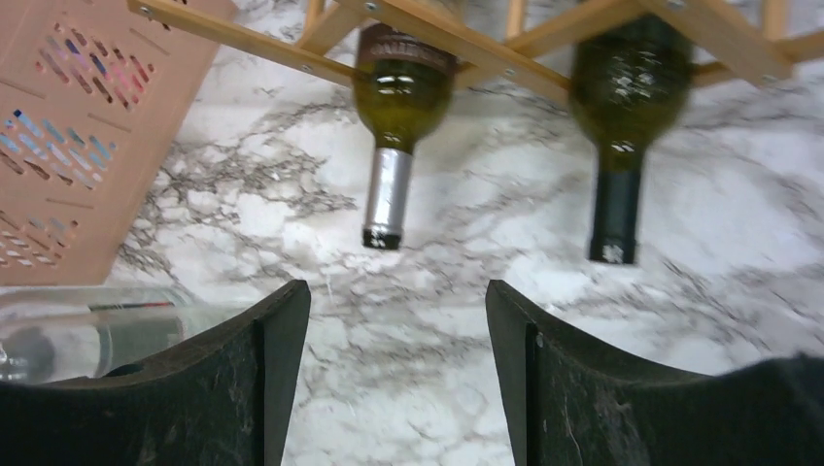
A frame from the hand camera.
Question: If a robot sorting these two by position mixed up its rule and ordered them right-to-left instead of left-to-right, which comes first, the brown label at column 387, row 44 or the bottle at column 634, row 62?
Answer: The bottle

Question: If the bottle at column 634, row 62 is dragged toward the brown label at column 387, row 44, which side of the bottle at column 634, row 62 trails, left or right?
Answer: Right

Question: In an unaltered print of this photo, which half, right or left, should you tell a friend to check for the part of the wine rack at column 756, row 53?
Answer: Right

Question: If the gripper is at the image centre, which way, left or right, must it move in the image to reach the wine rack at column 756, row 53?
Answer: Right

